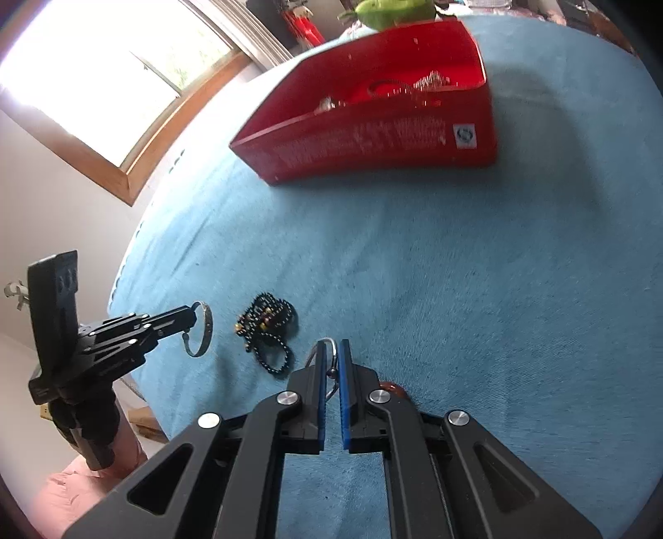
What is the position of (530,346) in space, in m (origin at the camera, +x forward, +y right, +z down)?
(0.103, 0.108, 0.035)

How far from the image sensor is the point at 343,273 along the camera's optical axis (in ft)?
0.59

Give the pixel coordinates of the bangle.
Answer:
(205, 327)

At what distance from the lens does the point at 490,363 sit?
112 mm

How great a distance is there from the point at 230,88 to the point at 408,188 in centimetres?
195.5

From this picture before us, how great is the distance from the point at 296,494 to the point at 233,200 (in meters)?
0.33

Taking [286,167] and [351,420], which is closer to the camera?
[351,420]

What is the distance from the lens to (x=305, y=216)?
0.728 feet

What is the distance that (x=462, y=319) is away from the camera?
129 millimetres

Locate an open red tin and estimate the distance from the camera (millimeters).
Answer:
(373, 140), 170 millimeters

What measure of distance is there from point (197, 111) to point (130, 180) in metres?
0.64

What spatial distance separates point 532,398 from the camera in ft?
0.30

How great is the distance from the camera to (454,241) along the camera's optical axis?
0.15 metres

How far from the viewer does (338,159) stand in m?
0.20

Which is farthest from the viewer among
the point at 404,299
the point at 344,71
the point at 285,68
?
the point at 285,68

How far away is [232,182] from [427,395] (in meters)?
0.35

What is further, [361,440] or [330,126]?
[330,126]

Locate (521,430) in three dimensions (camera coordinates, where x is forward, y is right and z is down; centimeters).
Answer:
(8.8, 10.1, 7.8)

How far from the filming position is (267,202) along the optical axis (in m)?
0.26
